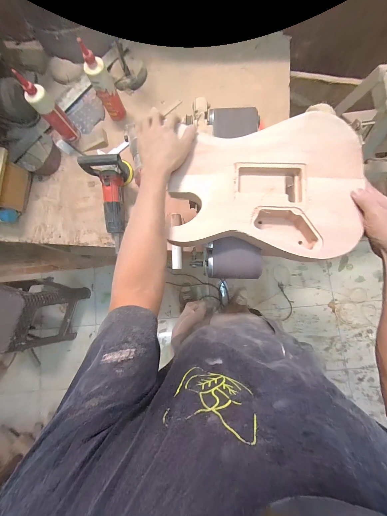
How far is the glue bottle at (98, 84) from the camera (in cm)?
68.7
